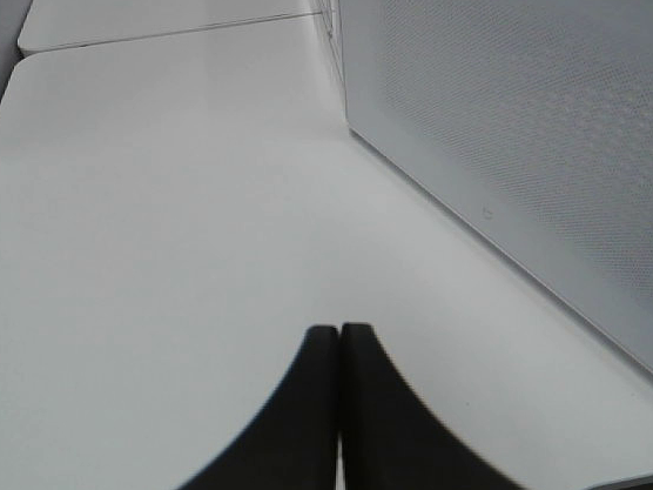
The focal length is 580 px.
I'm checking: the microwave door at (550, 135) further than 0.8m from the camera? No
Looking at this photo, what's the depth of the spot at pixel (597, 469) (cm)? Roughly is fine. 34cm
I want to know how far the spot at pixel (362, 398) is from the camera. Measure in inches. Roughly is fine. 3in
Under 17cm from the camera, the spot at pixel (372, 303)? No
